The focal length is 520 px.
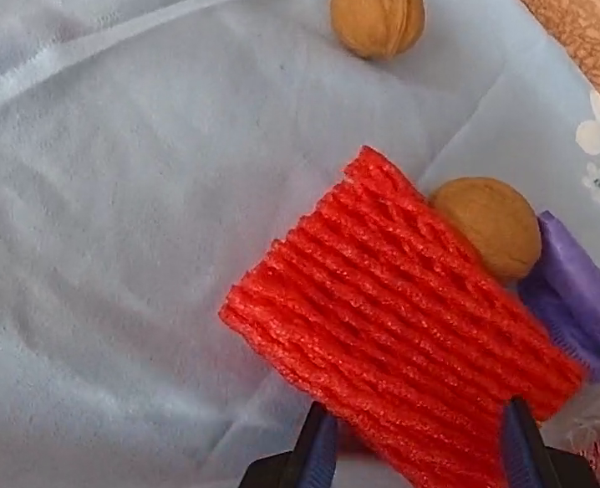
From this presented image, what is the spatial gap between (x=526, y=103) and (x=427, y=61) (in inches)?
2.21

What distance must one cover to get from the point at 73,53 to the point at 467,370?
0.134m

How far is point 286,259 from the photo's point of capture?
124mm

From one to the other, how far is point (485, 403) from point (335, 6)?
0.444 ft

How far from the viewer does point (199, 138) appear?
0.450 ft

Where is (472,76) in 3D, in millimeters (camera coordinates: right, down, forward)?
(69, -71, 198)

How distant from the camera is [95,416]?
0.105 meters

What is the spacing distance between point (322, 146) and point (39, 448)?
114 millimetres

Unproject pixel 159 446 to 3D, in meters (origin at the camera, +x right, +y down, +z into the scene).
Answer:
(-0.034, 0.045, 0.109)

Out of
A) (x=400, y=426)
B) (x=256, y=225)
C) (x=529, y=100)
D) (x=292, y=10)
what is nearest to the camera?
(x=400, y=426)

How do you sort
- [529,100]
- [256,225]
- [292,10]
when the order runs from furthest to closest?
[529,100] → [292,10] → [256,225]

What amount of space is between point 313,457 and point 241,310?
0.120 feet

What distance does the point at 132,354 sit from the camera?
0.373ft

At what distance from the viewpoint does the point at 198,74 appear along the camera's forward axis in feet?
0.465

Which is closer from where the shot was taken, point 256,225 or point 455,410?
point 455,410

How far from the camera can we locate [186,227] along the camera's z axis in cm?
13.0

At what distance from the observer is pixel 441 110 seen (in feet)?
0.603

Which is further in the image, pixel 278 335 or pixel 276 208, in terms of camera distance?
pixel 276 208

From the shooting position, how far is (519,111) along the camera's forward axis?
0.673 feet

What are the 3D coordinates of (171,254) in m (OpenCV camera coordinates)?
(-0.032, 0.002, 0.126)

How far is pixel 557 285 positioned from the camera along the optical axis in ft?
0.489

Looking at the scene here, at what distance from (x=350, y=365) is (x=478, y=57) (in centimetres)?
15.4

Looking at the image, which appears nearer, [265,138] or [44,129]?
[44,129]
